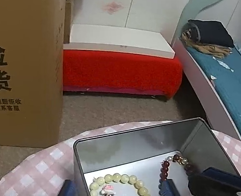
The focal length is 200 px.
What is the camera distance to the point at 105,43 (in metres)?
1.15

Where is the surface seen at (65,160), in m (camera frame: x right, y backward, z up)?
(-0.065, -0.221, -0.071)

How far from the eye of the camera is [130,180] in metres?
0.21

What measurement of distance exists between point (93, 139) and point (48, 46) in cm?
59.4

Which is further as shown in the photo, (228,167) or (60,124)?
(60,124)

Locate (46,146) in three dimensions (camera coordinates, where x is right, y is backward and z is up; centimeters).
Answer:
(-40.0, -101.5, -24.9)

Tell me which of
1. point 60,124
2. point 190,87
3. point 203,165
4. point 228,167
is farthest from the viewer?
point 190,87

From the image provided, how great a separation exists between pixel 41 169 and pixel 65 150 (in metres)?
0.04

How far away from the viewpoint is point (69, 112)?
4.047ft

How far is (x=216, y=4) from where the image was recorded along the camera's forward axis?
1311mm

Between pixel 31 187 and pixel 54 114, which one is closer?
pixel 31 187

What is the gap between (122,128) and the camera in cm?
27.2

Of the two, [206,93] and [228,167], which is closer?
[228,167]

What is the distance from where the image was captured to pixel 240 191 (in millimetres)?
107

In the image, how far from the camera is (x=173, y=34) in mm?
1498

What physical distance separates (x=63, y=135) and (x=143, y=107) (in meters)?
0.58

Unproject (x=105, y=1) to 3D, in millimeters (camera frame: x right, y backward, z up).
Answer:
(-101, -1270, 666)

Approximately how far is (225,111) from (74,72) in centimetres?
86.6

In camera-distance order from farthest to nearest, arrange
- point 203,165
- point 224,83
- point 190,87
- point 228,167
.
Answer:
point 190,87 > point 224,83 > point 203,165 > point 228,167

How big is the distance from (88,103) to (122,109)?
0.23m

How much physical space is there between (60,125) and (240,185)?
3.679ft

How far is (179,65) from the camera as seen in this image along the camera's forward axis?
125.3 cm

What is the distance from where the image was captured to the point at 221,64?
3.992 ft
